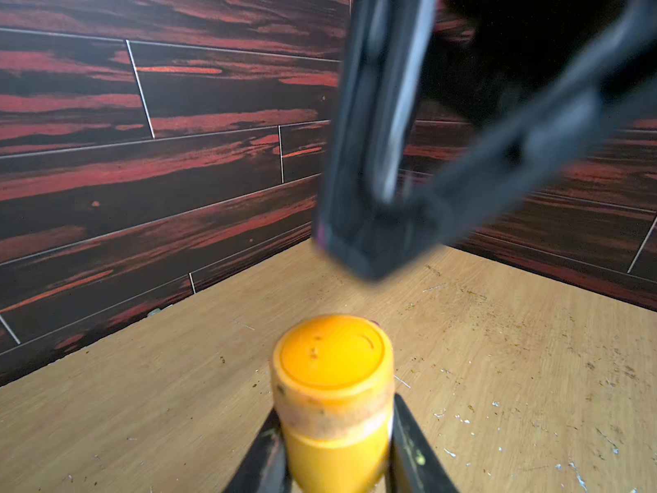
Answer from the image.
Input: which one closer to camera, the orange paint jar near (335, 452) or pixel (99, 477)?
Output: I'd say the orange paint jar near (335, 452).
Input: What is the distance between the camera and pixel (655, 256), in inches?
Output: The depth is 17.6in.
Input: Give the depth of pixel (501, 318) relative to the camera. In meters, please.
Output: Estimated at 0.447m.
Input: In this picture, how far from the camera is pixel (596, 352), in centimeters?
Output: 38.1cm, roughly.
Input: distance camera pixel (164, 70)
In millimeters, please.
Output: 389mm or so.
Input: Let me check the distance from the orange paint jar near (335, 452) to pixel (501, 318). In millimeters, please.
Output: Approximately 481mm.
